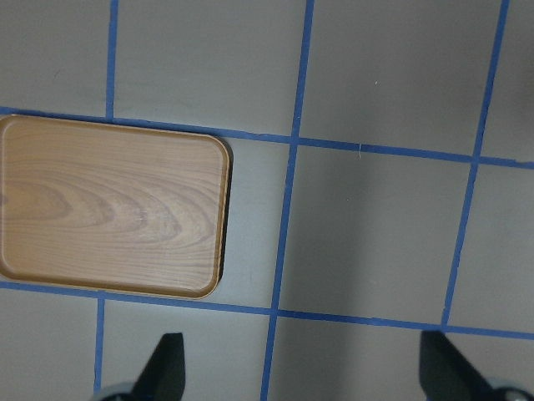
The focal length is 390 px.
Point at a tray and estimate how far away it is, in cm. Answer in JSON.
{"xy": [112, 206], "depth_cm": 51.7}
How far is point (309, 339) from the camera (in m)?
0.549
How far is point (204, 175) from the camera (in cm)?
51.1
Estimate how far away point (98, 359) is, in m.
0.553
